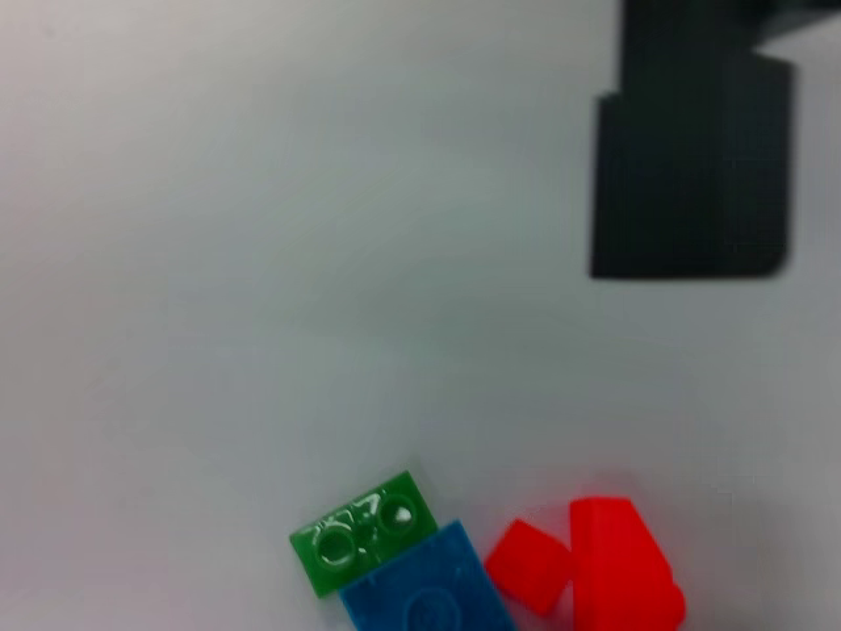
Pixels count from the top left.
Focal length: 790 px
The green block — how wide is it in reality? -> ~1.6 centimetres
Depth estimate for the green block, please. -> ~18.7 centimetres
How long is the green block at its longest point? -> ~3.2 centimetres
